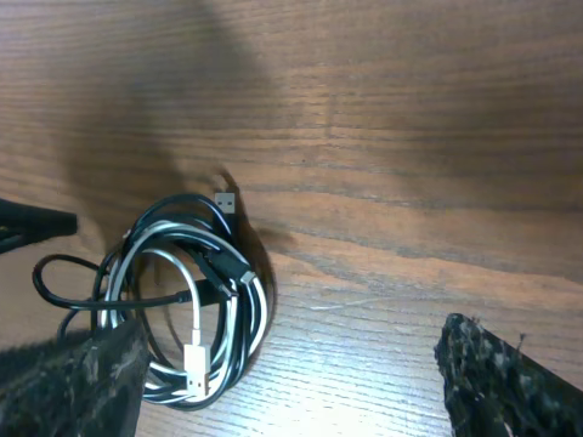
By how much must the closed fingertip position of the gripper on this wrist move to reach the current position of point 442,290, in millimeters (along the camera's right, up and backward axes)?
(78, -2, -105)

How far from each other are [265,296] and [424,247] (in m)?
0.090

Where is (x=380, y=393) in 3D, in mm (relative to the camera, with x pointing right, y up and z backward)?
(46, -91, -205)

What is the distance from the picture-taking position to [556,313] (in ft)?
0.595

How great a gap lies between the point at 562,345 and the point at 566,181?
7.6cm

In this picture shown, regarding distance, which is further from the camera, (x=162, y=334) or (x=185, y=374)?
(x=162, y=334)

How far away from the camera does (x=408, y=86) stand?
21.6cm

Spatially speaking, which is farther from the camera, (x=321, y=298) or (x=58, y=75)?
(x=58, y=75)

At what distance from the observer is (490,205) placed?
19.6 cm

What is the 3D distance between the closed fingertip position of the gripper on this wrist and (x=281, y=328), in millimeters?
135

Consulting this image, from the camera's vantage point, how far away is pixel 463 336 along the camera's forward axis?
0.089 meters

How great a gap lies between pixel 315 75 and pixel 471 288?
0.483ft

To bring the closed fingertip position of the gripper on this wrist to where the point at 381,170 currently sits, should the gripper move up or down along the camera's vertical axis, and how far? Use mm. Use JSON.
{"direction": "up", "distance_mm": 61}

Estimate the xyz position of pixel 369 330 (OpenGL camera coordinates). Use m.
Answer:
(0.042, -0.060, -0.210)

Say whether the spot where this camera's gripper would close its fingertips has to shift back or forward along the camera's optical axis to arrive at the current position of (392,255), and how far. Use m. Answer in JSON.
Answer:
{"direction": "forward", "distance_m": 0.115}

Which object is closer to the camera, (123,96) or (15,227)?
(15,227)

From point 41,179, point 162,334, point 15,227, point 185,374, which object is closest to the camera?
point 15,227

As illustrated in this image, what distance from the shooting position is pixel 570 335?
179 mm

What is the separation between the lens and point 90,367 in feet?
0.231

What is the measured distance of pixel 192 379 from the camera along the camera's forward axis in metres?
0.214

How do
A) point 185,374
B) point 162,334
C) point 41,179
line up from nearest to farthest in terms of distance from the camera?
1. point 185,374
2. point 162,334
3. point 41,179

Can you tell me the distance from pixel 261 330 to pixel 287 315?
0.056 feet

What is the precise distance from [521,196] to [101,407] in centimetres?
19.5

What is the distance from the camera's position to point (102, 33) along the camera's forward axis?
0.993 ft

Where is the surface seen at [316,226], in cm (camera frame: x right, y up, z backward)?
(1.4, -0.4, -22.6)

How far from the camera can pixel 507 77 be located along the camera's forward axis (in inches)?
7.84

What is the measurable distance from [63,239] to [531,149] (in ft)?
1.016
